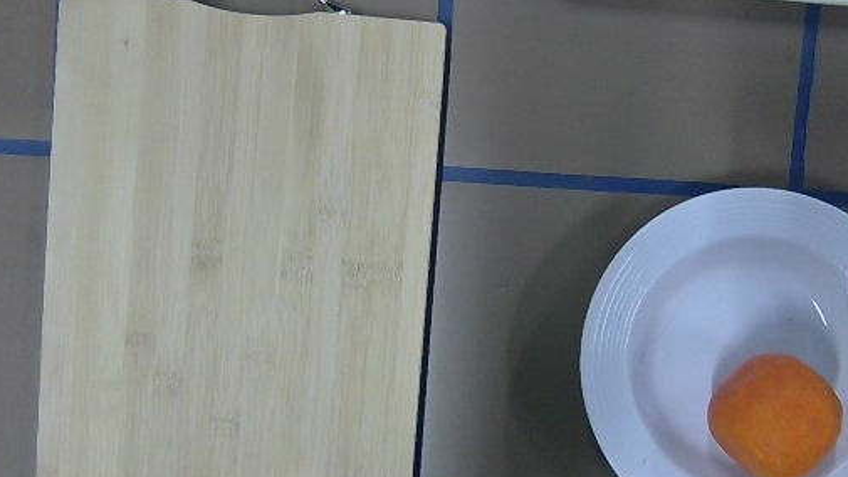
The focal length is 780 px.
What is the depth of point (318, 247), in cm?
49.3
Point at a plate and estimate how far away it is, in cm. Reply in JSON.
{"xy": [734, 276], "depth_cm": 51.3}
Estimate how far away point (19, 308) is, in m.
0.502
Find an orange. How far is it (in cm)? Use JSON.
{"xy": [776, 410], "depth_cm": 46.6}
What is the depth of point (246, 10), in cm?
49.2
